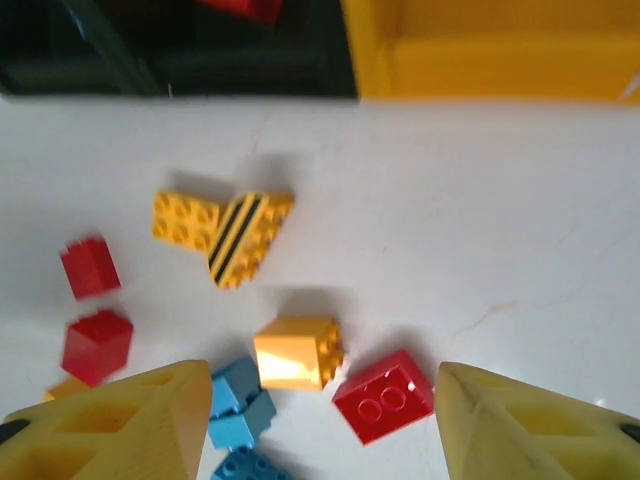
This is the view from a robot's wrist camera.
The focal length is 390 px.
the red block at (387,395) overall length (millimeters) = 51
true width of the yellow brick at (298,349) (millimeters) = 51
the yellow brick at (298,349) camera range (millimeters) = 215
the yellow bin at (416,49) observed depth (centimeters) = 15.7
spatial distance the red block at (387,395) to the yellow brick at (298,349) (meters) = 0.054
